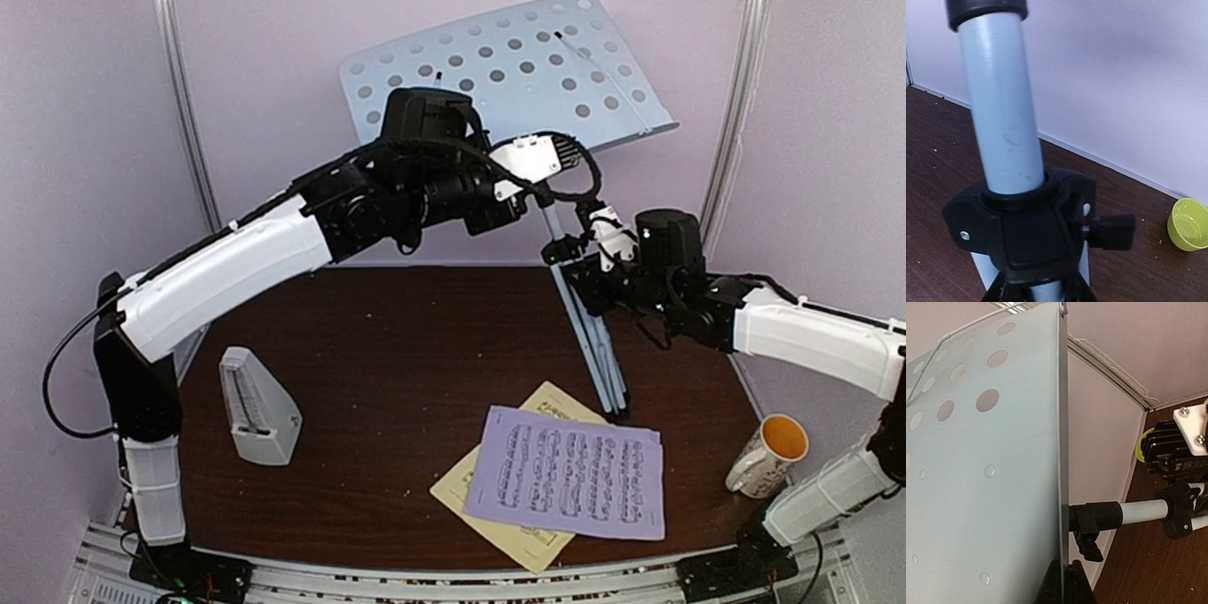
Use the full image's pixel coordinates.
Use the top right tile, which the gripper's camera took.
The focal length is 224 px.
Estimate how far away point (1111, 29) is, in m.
0.34
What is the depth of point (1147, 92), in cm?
38.1
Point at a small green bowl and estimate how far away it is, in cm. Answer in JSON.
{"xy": [1191, 224], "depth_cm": 37.4}
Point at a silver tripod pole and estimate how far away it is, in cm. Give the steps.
Pixel: (1003, 112)
Opposite edges: (971, 108), (1032, 99)
Size in pixels = √((1032 - 971)² + (108 - 99)²) = 62 px
Actual size ≈ 1.7 cm
Distance from the camera = focal length · actual size / size in pixels = 224 · 1.7 / 62 = 6.1 cm
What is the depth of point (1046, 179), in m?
0.07
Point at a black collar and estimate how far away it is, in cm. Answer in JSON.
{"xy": [1026, 224], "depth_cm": 6.1}
